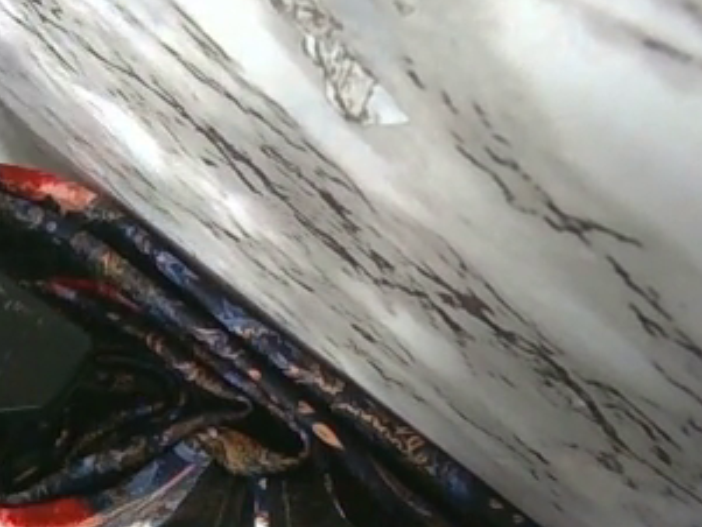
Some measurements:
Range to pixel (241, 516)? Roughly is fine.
About 11 cm.
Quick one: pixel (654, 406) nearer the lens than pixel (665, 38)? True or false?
False.
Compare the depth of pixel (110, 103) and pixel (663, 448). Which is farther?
Pixel (110, 103).
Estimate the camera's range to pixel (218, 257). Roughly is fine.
About 11 cm.
